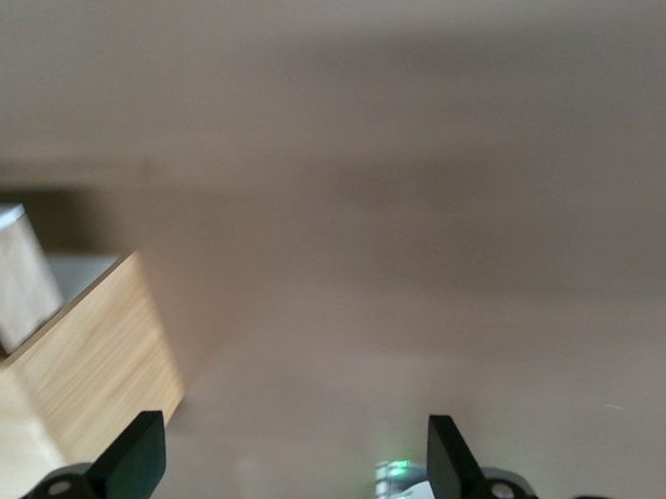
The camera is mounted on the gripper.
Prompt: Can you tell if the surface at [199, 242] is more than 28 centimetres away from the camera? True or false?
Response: True

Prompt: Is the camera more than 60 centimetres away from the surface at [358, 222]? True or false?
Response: False

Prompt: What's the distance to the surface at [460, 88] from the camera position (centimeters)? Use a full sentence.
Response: The z-distance from the camera to the surface at [460, 88] is 36.6 centimetres.

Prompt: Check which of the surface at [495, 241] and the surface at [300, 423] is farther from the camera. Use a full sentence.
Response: Ranking the surface at [495, 241] and the surface at [300, 423] by depth, the farther comes out as the surface at [300, 423].

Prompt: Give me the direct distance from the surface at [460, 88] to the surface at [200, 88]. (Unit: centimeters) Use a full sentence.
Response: The actual distance between the surface at [460, 88] and the surface at [200, 88] is close to 22.5 centimetres.

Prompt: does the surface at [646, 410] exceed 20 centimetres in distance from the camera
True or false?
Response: True

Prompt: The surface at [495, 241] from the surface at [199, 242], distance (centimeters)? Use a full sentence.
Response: The 3D distance between the surface at [495, 241] and the surface at [199, 242] comes to 30.3 centimetres.

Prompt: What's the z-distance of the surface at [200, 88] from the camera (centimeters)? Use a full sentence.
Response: Along the camera's viewing axis, the surface at [200, 88] is 40.2 centimetres out.

